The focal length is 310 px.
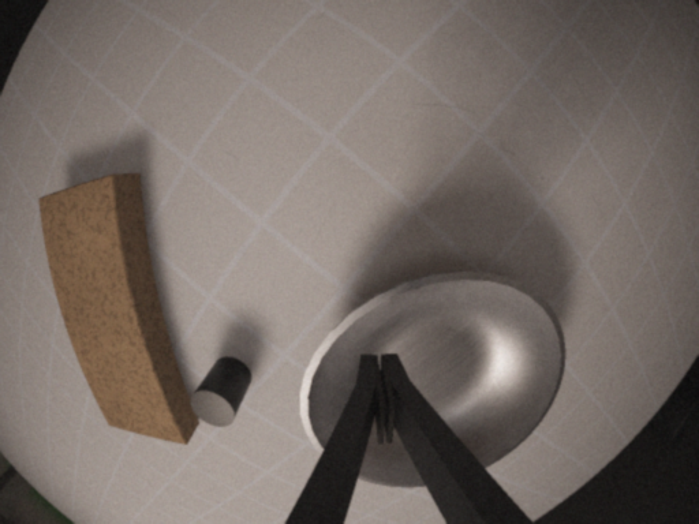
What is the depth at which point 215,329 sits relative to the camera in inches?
5.70

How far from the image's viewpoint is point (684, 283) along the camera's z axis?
139 millimetres

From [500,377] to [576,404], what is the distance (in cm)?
9.6

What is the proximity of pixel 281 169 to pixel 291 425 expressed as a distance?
14.0cm

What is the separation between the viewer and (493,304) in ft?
0.414

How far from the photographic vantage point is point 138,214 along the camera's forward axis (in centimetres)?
12.4

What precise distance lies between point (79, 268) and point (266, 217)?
105mm

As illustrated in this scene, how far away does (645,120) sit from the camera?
4.41 inches

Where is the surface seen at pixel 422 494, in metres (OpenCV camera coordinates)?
(0.055, 0.176, 0.181)

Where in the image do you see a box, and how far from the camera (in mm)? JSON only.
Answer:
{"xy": [115, 306], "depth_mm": 118}

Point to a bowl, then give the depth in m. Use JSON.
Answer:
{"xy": [451, 358], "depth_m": 0.144}

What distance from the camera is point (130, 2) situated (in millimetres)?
97

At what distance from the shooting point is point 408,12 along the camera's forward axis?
0.347 feet

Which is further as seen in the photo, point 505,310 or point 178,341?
point 178,341

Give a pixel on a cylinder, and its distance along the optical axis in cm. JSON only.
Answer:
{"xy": [221, 392], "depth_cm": 12.2}

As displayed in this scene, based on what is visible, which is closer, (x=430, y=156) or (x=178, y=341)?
(x=430, y=156)

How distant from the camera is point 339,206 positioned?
0.129m

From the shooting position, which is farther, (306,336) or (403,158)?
(306,336)

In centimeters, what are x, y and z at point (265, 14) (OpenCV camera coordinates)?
(-3.9, -11.5, 10.6)

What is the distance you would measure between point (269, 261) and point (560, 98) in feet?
0.546
